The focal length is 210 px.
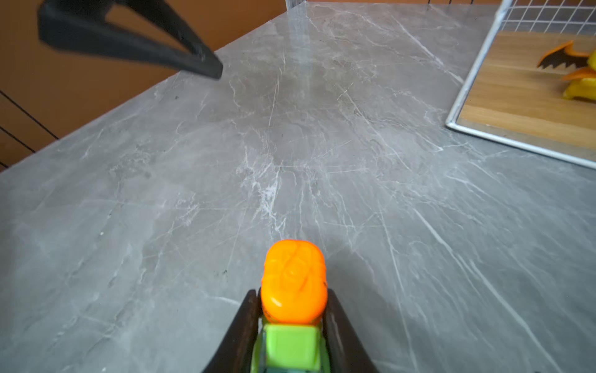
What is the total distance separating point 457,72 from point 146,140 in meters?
0.386

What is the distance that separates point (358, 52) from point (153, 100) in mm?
327

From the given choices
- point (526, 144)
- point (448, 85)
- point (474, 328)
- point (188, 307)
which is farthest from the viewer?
point (448, 85)

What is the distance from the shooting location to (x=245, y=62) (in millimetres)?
366

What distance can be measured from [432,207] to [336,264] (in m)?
0.080

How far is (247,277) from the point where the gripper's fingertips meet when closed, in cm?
5.6

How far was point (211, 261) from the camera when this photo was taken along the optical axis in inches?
6.01

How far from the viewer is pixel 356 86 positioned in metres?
0.261

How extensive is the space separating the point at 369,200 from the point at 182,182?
0.176m

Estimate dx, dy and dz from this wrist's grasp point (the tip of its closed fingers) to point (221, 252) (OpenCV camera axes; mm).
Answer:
(-51, 0, 62)

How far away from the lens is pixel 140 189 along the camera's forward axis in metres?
0.213

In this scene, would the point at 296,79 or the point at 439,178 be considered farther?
the point at 296,79

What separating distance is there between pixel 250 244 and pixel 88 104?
0.422m

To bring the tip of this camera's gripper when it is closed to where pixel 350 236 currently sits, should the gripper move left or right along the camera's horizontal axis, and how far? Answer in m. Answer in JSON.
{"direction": "right", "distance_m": 0.043}

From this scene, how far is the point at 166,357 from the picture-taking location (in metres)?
0.122

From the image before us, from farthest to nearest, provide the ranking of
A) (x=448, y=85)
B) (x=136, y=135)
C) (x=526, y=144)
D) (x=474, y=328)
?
(x=136, y=135)
(x=448, y=85)
(x=526, y=144)
(x=474, y=328)

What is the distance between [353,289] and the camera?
4.98 inches

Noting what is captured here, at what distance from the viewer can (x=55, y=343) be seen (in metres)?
0.137

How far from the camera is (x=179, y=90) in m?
0.339

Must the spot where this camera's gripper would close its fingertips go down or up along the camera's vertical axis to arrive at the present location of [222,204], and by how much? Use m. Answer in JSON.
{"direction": "up", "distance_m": 0.030}

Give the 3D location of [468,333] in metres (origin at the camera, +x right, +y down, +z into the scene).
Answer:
(0.090, 0.073, 0.106)

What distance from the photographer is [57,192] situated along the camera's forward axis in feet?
0.764

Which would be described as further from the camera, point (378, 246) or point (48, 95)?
point (48, 95)

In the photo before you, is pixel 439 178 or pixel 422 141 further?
pixel 422 141

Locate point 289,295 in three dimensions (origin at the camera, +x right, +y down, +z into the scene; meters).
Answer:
(-0.001, 0.040, 0.077)

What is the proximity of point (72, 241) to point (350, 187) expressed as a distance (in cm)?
24.9

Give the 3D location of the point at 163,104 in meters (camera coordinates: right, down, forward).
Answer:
(-0.193, -0.107, 0.318)
